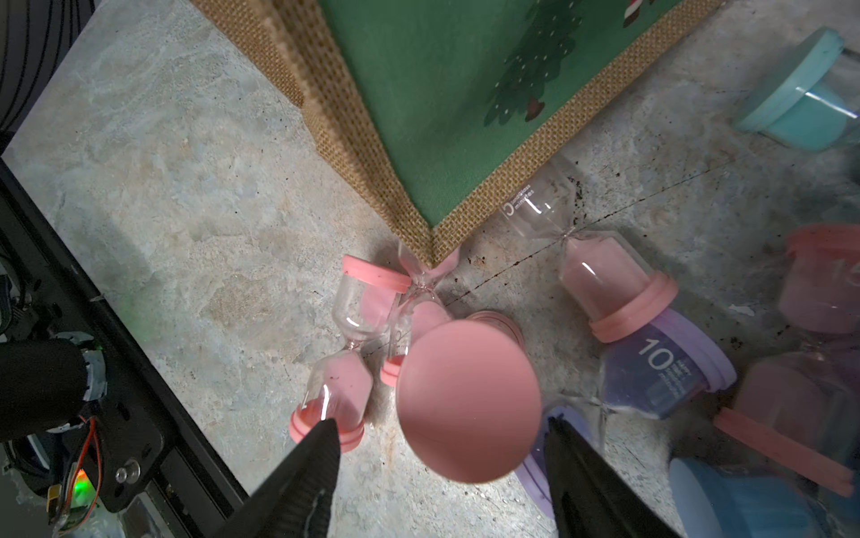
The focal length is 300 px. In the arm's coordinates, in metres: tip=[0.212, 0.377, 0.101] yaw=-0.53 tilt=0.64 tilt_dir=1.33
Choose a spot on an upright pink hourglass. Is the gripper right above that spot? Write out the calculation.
Upright pink hourglass: at (467, 400)
Going straight down, the gripper lands at: (439, 438)
Error right in the image ~ 0.010 m
Error up in the image ~ 0.012 m
Image right, in the arm's axes = (cos(yaw), sin(yaw)) = (cos(-0.53), sin(-0.53)) = (0.863, -0.506)
Image up, in the arm's axes = (-sin(yaw), cos(yaw)) = (0.506, 0.863)
Move = error right * image right + error up * image up = 0.010 * (0.863, -0.506) + 0.012 * (0.506, 0.863) = (0.015, 0.005) m
Target = tip + move = (0.212, 0.377) + (0.015, 0.005) = (0.227, 0.382) m
Distance to move = sqrt(0.015**2 + 0.005**2) = 0.016 m
Lined up (within 0.02 m)? 0.016 < 0.02, so yes
